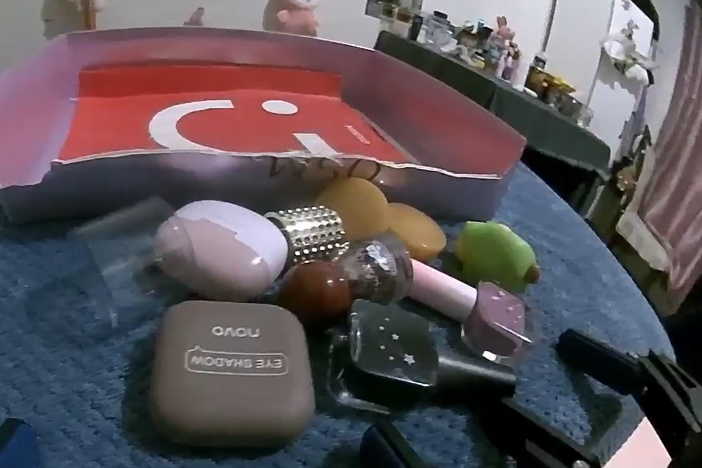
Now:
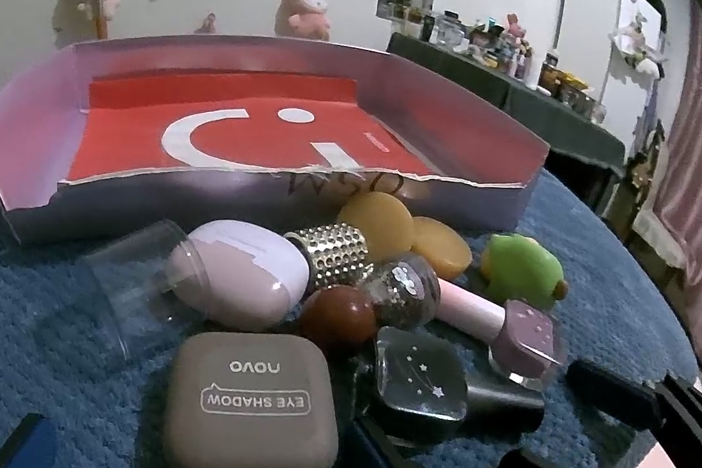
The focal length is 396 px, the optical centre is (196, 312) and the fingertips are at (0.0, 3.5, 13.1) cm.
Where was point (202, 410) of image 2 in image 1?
[186, 369]
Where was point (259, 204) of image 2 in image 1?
[242, 186]
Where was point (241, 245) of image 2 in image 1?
[224, 222]
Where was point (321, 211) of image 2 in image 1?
[301, 194]
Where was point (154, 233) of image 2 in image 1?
[142, 210]
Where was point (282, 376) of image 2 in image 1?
[262, 341]
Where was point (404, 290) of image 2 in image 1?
[377, 266]
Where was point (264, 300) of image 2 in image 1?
[245, 273]
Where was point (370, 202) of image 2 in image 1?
[348, 187]
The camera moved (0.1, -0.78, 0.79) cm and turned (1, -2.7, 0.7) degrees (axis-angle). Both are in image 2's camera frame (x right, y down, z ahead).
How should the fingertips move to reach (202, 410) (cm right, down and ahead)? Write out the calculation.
In image 1: (186, 369)
Lens distortion: small
Without the rotation = (186, 369) rotated by (-1, 2.7, -0.7) degrees = (205, 376)
Parallax in y = 376 - 410 = -34 px
Pixels from centre = 376 - 312 = 64 px
Depth = (focal length * move down - pixels from centre * move ahead) / parallax = (396 * (-0.78) - 64 * 0.79) / (-34) = (-308.88 - 50.56) / (-34) = -359.44 / (-34) = 10.6 cm
Right of the camera = (x - centre x) * depth / focal length = (202 - 196) * 10.6 / 396 = 0.2 cm
Down from the camera = (y - centre y) * depth / focal length = (410 - 312) * 10.6 / 396 = 2.6 cm
From the fingertips = (right, down, depth) - fingertips = (0.2, 2.6, 10.6) - (0.0, 3.5, 13.1) = (0.2, -0.9, -2.5) cm
Would closing now pinch that exact spot? maybe
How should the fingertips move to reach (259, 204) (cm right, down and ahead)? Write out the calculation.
In image 1: (242, 186)
Lens distortion: too large to triangulate
Depth ~ 17.0 cm
Right of the camera ~ 2.8 cm
Down from the camera ~ -4.8 cm
From the fingertips = (right, down, depth) - fingertips = (2.8, -4.8, 17.0) - (0.0, 3.5, 13.1) = (2.8, -8.3, 3.9) cm
Would closing now pinch that exact spot? no
